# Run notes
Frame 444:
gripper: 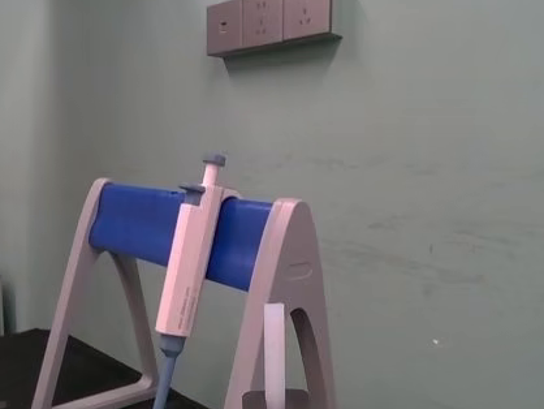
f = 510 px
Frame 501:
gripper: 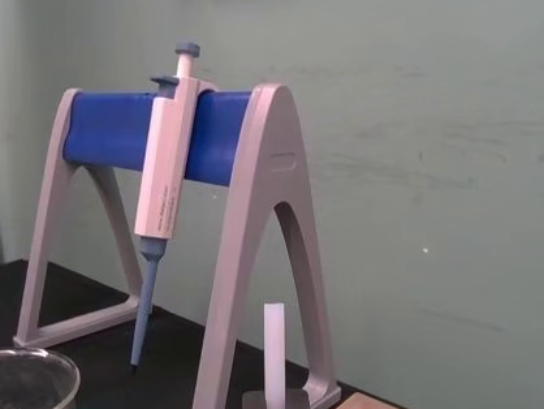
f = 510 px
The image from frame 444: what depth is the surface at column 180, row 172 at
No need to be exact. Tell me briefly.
I'd say 1.04m.
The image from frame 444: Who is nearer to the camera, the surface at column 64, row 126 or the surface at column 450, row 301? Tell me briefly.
the surface at column 450, row 301
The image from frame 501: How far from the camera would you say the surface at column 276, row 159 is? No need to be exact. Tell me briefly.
Roughly 0.35m.
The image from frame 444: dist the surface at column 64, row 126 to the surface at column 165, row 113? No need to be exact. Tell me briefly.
approx 0.43m
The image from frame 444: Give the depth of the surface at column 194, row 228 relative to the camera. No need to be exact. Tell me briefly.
0.40m or so.
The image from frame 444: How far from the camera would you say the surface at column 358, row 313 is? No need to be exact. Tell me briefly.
That's 0.79m.
